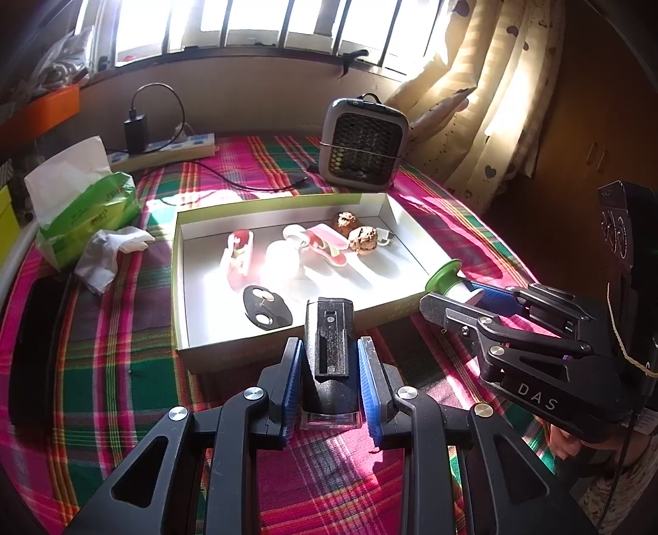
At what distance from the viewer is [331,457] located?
128mm

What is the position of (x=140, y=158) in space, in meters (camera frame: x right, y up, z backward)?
(-0.322, 0.208, -0.308)

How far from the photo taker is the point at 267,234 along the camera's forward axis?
0.821 ft

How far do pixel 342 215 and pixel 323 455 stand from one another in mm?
219

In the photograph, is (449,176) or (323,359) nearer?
(323,359)

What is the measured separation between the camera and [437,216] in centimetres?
36.5

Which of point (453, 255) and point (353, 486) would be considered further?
point (453, 255)

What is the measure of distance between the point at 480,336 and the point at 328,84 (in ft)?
2.131

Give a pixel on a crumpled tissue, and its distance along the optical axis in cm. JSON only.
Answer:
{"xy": [111, 255], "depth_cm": 16.4}

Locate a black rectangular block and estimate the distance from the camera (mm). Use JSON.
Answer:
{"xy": [329, 341], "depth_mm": 112}

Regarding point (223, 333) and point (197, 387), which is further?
point (223, 333)

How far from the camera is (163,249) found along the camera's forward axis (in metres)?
0.212

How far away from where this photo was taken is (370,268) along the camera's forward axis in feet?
0.806

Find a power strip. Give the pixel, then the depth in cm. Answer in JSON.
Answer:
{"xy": [165, 150], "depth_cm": 32.6}

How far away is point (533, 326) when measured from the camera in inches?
9.45

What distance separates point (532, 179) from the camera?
0.687 meters

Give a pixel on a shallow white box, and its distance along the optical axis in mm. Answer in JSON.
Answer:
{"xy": [264, 354], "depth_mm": 157}

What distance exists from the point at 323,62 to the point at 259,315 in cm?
62.3

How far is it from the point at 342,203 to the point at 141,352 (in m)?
0.247

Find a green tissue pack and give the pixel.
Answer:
(88, 205)

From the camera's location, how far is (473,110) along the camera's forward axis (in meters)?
0.559

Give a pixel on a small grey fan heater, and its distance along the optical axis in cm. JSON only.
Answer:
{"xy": [363, 145], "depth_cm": 30.9}

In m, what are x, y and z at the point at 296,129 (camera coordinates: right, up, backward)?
(-0.080, 0.382, -0.559)
